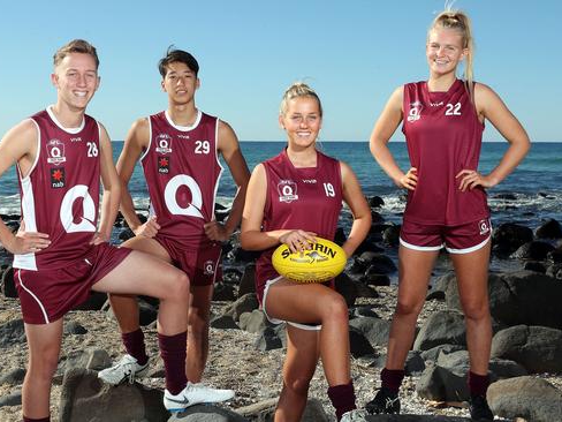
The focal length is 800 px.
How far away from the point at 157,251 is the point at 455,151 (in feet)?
7.18

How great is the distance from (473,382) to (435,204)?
1.35 meters

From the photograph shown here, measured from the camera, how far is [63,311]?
4932 mm

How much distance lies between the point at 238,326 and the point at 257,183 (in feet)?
19.8

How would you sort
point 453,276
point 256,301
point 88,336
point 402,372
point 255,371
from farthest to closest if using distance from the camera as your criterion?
1. point 453,276
2. point 256,301
3. point 88,336
4. point 255,371
5. point 402,372

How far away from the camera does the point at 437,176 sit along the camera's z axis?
5.54m

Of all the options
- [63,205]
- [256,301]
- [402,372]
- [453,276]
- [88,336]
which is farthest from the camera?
[453,276]

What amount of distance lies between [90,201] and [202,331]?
1.54 m

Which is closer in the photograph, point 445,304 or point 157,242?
point 157,242

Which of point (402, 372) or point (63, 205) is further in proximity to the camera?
point (402, 372)

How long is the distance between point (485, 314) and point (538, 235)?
20002mm

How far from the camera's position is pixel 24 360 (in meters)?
8.85

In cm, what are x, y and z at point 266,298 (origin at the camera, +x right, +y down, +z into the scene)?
(-9, 53, 490)

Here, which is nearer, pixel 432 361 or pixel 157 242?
pixel 157 242

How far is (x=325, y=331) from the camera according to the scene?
4.58 metres

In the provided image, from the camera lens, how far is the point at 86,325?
34.7ft

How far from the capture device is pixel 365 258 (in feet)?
62.3

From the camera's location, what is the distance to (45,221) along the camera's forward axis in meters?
4.89

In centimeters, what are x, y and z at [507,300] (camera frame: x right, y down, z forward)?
(310, 122, 1110)

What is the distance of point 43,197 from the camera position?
486 cm

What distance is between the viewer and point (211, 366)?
27.2ft

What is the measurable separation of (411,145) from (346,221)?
22.6 metres

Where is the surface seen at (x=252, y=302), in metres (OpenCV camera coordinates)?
(-0.41, 1.34, 11.72)
